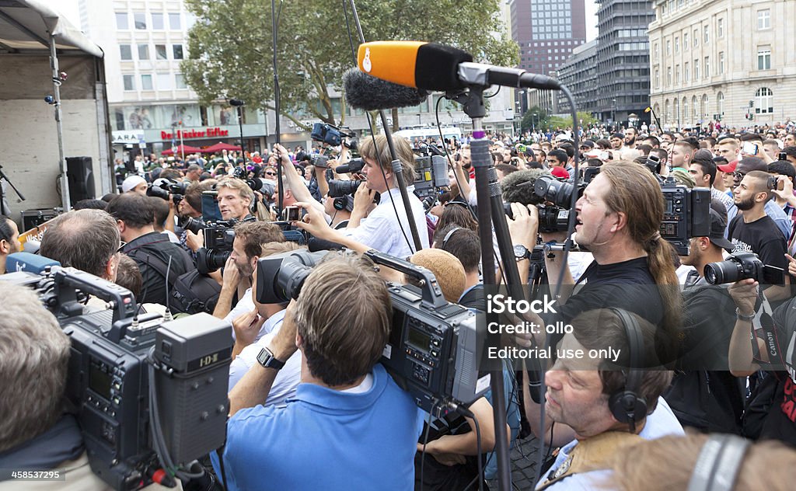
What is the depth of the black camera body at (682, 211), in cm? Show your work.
Opposite edges: (683, 185), (682, 256)
Real span ≈ 31.6 cm
Span in the image = √((683 - 682)² + (256 - 185)²) = 71 px
Focal length ≈ 620 px
Depth = focal length × real span / span in the image = 620 × 31.6 / 71 = 275.9 cm
